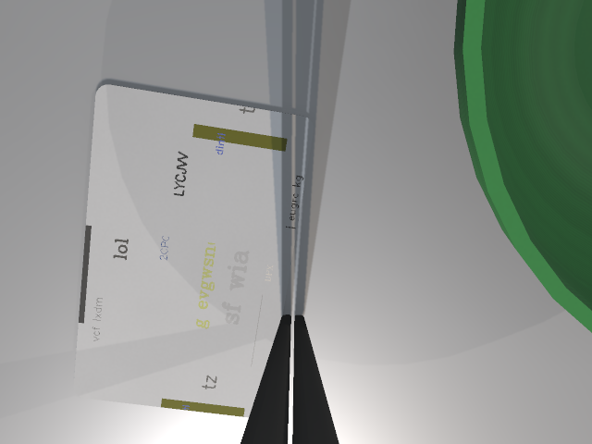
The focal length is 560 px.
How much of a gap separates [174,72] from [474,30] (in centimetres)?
7.5

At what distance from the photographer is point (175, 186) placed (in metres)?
0.14

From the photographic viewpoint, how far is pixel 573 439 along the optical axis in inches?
6.59

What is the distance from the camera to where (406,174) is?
0.477ft

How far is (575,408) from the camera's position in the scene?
0.17 meters

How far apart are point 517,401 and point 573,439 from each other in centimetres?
2.2

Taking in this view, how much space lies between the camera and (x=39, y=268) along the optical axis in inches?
5.80

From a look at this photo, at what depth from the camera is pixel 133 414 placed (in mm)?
159

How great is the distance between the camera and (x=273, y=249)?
0.15 meters

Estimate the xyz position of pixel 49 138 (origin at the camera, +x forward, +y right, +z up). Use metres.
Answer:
(0.139, -0.061, 0.021)

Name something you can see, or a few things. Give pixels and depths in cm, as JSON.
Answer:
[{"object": "card", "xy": [186, 249], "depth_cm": 14.7}]

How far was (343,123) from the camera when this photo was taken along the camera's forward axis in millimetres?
141

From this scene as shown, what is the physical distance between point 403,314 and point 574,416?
6.2 centimetres

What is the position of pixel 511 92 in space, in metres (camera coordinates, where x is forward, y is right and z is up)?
(0.130, 0.050, 0.030)
